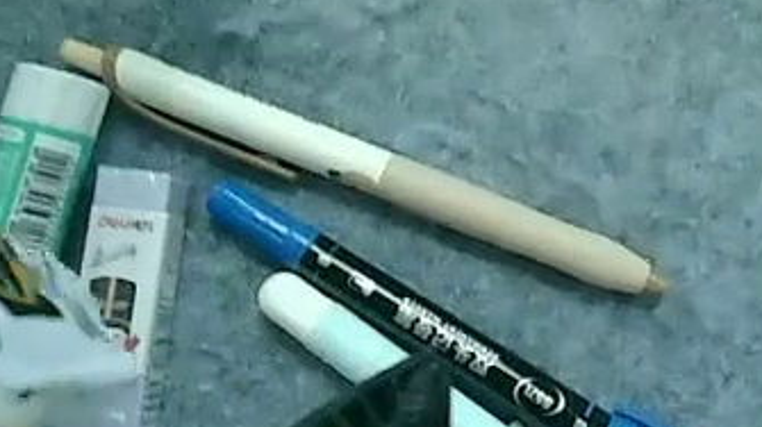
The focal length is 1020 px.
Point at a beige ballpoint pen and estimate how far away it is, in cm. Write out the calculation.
Location: (194, 107)
Edge pixels: (60, 54), (661, 292)
Size in the image = sqrt((661 - 60)**2 + (292 - 54)**2) = 646 px
Real size ~ 14.2 cm
Depth = focal length * real size / size in the image = 1020 * 14.2 / 646 = 22.4 cm
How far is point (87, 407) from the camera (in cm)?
20.7
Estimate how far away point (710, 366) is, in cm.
22.8
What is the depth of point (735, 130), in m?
0.24
